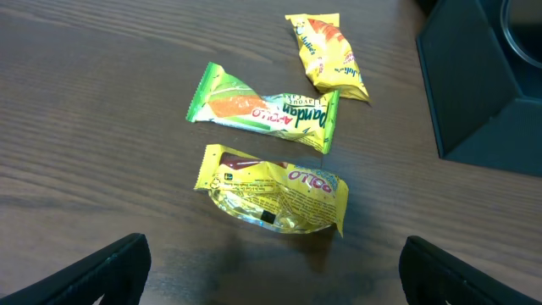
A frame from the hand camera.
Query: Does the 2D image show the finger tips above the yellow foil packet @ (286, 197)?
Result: No.
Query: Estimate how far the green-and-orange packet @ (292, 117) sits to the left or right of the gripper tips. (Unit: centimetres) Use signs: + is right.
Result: 1.6
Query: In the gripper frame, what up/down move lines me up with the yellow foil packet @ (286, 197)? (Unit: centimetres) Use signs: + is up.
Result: -3.6
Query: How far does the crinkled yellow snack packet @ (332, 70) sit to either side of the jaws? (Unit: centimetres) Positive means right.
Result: 5.5
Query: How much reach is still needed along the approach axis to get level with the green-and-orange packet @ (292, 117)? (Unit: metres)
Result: 0.143
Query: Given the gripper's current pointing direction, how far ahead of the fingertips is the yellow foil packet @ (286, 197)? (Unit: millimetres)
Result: 82
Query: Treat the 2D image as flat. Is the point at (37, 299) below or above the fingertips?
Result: Below.
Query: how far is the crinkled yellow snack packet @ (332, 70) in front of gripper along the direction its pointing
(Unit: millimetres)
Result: 192
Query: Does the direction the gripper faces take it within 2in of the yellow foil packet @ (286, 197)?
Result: Yes.
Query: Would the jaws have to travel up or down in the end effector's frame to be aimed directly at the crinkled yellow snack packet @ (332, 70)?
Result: up
